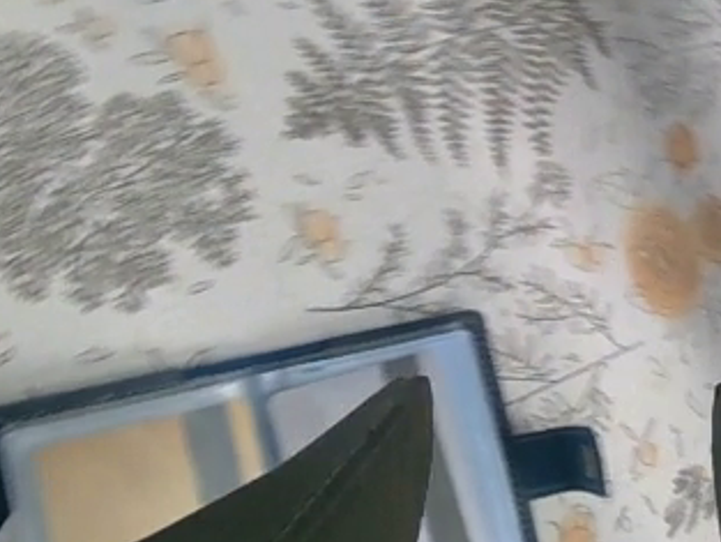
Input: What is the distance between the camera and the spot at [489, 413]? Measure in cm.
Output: About 30.4cm
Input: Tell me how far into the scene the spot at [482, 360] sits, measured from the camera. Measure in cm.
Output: About 31.1cm
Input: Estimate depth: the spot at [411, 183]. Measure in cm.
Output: About 32.2cm
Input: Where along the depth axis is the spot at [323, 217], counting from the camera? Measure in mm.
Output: About 301mm
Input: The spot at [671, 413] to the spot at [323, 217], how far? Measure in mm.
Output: About 158mm
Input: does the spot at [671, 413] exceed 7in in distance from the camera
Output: Yes
